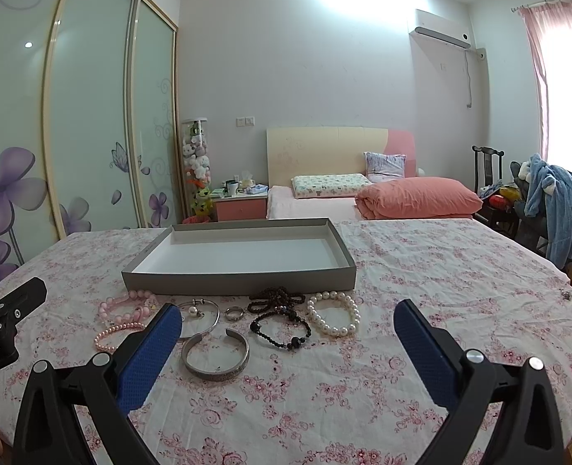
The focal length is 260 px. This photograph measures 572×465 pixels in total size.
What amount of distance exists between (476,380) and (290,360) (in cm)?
19.2

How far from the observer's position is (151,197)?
1758 millimetres

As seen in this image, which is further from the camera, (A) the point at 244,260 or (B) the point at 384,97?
(B) the point at 384,97

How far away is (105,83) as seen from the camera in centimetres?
105.2

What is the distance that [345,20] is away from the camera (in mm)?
1864

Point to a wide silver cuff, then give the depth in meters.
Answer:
[216, 355], 0.221 meters

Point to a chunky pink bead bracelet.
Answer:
(125,305)

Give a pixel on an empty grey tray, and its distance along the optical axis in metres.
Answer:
(239, 282), 0.308 metres

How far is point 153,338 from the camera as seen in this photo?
0.254ft

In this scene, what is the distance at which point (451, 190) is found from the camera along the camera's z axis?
122.2cm

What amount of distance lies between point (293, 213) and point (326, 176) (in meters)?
0.748

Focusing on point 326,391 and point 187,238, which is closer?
point 326,391

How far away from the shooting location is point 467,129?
2246mm

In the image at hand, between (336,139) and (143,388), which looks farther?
(336,139)

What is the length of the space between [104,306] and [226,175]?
2228 millimetres

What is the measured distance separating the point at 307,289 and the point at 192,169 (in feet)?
7.010

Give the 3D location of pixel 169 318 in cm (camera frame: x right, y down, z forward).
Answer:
(-4.7, 3.5, 9.2)

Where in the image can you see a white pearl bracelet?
(334, 313)

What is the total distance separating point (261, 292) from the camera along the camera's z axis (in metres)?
0.310

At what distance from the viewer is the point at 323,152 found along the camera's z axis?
89.38 inches

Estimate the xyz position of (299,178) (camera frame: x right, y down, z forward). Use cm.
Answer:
(11.9, -47.2, 220.0)

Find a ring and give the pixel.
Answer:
(234, 313)

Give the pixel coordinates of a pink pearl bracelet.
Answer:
[117,335]
